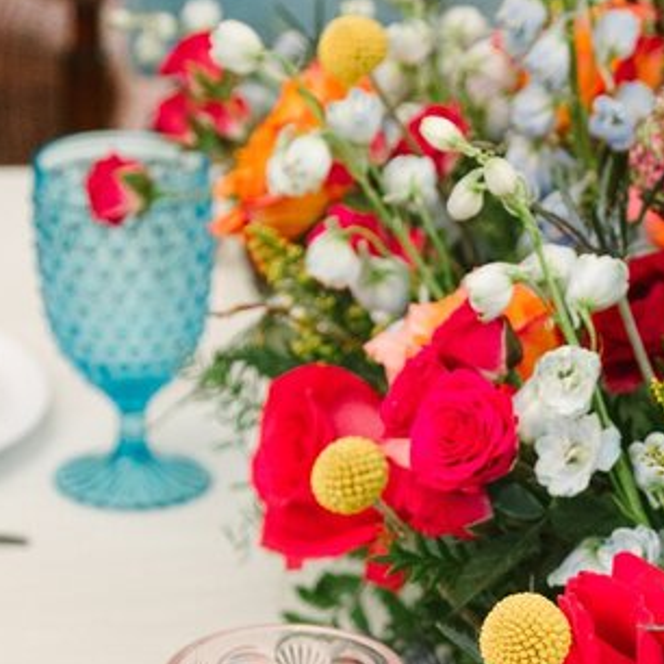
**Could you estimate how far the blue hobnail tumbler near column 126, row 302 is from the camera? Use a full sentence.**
The blue hobnail tumbler near column 126, row 302 is at a depth of 188.2 cm.

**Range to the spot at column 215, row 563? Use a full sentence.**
The camera is separated from the spot at column 215, row 563 by 186.4 cm.

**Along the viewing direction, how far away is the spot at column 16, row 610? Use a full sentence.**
Relative to the camera, the spot at column 16, row 610 sits at a depth of 180.6 cm.

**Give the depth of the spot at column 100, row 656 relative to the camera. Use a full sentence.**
In this image, the depth of the spot at column 100, row 656 is roughly 177.0 cm.

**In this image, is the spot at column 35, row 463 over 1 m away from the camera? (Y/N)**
Y.

